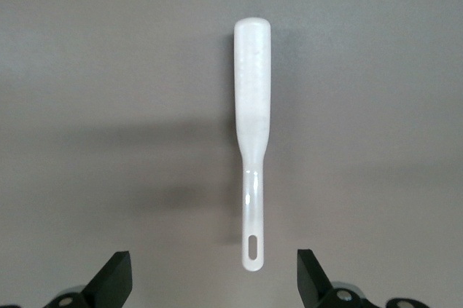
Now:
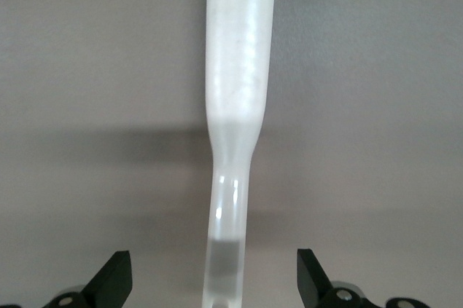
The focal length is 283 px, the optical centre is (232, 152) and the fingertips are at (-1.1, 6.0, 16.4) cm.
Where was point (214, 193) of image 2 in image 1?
[244, 183]
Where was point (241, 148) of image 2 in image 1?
[258, 150]
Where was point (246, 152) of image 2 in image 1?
[260, 153]
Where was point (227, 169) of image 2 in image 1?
[250, 165]
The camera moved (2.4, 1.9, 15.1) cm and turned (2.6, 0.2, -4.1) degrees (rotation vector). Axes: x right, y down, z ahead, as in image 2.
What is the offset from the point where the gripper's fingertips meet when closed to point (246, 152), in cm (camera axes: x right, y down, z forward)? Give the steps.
Same point in image 1: (260, 153)
Lens distortion: small
With the camera's turn undone = (260, 153) rotated by (-2.6, -0.2, 4.1) degrees = (258, 168)
Shift in y = 168 - 152 = 16 px
Pixels from centre = 168 - 152 = 16 px
Depth = (focal length × move down - pixels from centre × move ahead) / shift = (283 × 1.9 - 16 × 15.1) / 16 = (537.7 - 241.6) / 16 = 296.1 / 16 = 18.5 cm
Right of the camera = (x - centre x) × depth / focal length = (246 - 232) × 18.5 / 283 = 0.9 cm
Down from the camera = (y - centre y) × depth / focal length = (152 - 152) × 18.5 / 283 = 0.0 cm
Offset = (right, down, depth) - fingertips = (0.9, 0.0, 18.5) - (-1.1, 6.0, 16.4) = (2.0, -6.0, 2.1) cm
Is that point where the fingertips would close? no
